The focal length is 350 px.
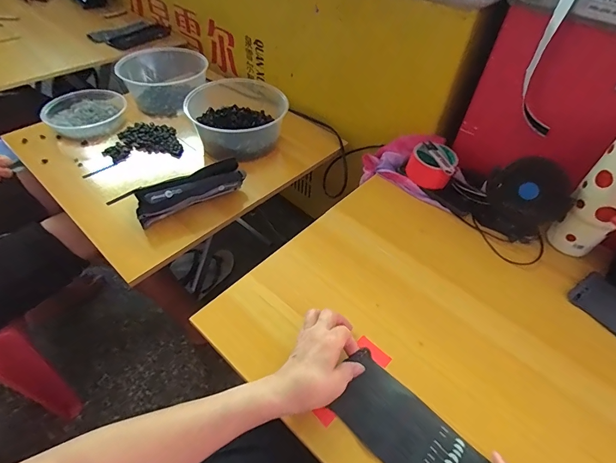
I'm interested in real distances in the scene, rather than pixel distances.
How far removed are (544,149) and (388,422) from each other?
1.758ft

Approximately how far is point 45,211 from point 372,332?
74.4 centimetres

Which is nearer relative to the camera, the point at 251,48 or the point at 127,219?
the point at 127,219

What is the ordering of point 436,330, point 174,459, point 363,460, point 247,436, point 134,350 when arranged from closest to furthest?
1. point 174,459
2. point 363,460
3. point 247,436
4. point 436,330
5. point 134,350

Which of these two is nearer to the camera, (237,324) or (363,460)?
(363,460)

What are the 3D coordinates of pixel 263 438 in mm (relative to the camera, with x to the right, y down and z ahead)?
(-57, 260, 436)

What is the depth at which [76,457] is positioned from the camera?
0.302 meters

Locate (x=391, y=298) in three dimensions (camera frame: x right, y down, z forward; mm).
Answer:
(122, 99, 509)

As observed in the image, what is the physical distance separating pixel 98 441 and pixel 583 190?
0.717m

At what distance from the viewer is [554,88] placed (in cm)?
55.7

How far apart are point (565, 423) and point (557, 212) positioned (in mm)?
344

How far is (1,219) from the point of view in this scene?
2.406 feet

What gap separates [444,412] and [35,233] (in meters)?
0.859

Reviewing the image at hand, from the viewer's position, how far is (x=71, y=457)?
302 millimetres

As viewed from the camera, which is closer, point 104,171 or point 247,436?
point 247,436

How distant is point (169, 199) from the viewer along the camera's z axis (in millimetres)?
662

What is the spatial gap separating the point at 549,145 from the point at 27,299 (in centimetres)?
103.4

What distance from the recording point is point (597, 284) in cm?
55.9

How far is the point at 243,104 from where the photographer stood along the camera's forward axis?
0.941m

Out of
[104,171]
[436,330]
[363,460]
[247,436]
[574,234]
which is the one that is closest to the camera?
[363,460]

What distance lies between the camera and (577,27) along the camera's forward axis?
495mm

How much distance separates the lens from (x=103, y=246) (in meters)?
0.838

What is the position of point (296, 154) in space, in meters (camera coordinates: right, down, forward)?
(-0.031, -0.206, 0.929)
